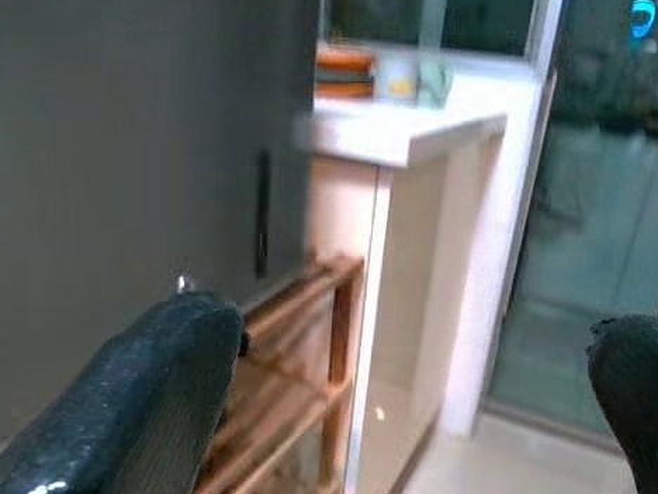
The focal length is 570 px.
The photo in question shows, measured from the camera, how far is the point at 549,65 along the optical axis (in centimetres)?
104.4

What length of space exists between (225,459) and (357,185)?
35.1 centimetres

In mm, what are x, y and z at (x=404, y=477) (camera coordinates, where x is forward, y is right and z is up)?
(1189, 161, -493)

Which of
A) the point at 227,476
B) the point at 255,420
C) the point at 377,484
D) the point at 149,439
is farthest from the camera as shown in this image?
the point at 377,484

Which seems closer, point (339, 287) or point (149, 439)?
point (149, 439)

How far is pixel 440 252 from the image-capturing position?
953mm

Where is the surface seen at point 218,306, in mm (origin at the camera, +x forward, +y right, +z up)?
(90, -17, -9)

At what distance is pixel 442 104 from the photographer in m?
1.049

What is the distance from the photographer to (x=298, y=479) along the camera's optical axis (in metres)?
0.825

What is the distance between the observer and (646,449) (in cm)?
8.0

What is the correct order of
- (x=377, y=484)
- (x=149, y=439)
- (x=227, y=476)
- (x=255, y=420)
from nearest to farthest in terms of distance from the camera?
(x=149, y=439) < (x=227, y=476) < (x=255, y=420) < (x=377, y=484)

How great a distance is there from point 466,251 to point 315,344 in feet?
1.533

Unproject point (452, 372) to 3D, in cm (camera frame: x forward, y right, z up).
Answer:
(127.0, 28.0, -28.5)

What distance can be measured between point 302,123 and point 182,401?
1.665 feet

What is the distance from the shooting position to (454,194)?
3.120ft

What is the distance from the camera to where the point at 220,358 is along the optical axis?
3.54 inches

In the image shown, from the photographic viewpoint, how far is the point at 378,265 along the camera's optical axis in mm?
720

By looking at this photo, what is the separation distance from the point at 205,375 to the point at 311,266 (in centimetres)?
59.6

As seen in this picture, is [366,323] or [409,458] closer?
[366,323]

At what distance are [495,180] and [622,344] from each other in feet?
3.543

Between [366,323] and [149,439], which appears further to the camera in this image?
[366,323]

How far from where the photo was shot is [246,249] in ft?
1.685

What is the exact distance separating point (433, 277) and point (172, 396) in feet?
2.972
